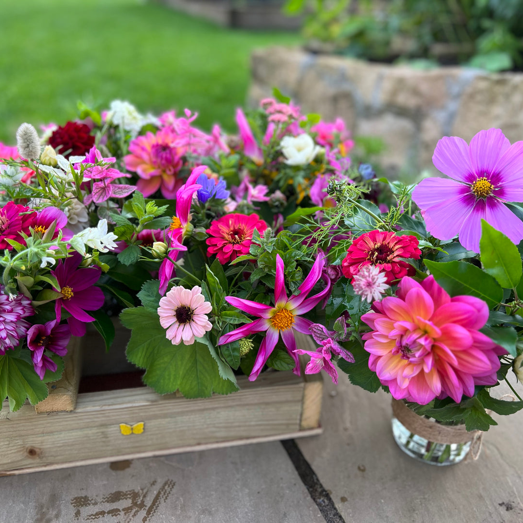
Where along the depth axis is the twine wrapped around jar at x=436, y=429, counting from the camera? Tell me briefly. Looks like 59.3 centimeters.
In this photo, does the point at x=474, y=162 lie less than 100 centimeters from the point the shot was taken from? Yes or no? Yes.
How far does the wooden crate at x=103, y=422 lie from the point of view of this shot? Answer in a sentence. The wooden crate at x=103, y=422 sits about 59.3 centimeters away.
